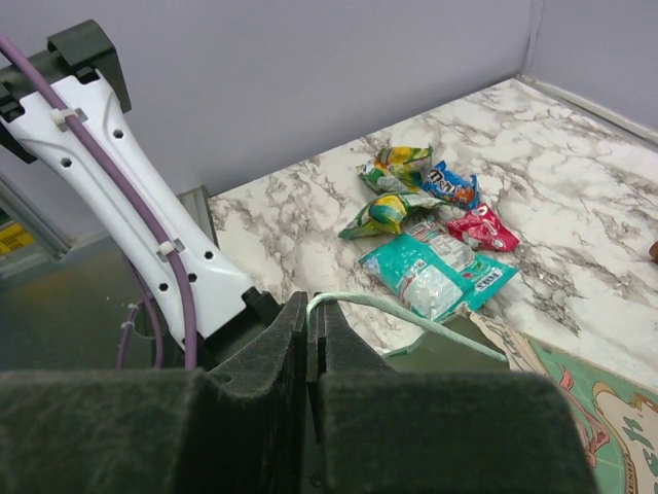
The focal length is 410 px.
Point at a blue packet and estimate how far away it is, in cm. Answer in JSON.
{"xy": [442, 182], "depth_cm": 65.6}
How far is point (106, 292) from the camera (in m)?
0.680
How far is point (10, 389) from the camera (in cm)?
3.3
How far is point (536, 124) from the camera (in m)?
0.745
